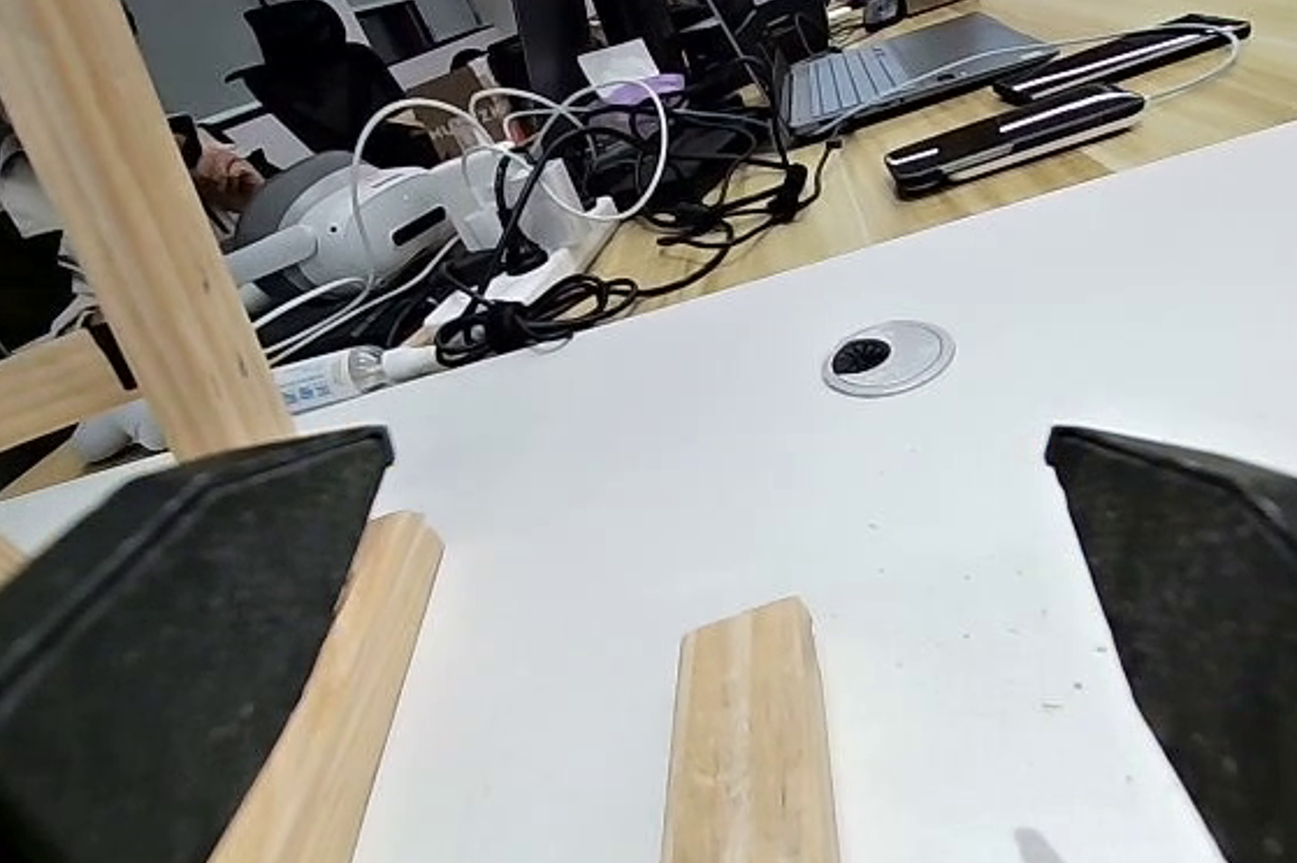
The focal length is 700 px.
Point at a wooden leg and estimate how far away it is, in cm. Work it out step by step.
Location: (750, 801)
Edge pixels: (671, 757), (827, 757)
Size in the image = 827 - 671 = 156 px
Physical size ≈ 3.7 cm
Depth = focal length * physical size / size in the image = 700 * 3.7 / 156 = 16.6 cm
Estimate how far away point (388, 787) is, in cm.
21.5
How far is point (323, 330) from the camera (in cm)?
57.1
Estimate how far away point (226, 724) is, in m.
0.06
